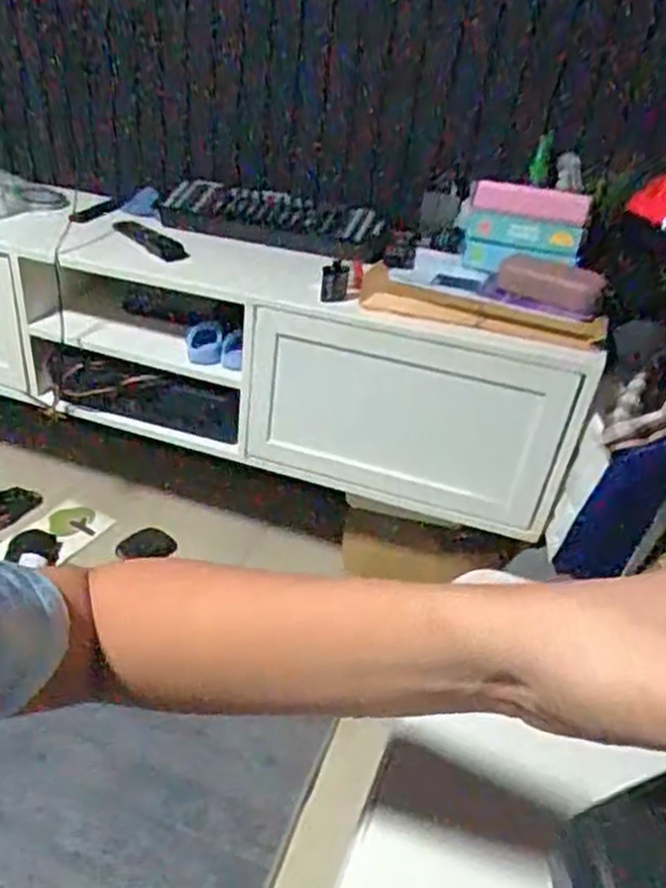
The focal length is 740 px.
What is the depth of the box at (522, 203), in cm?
124.0
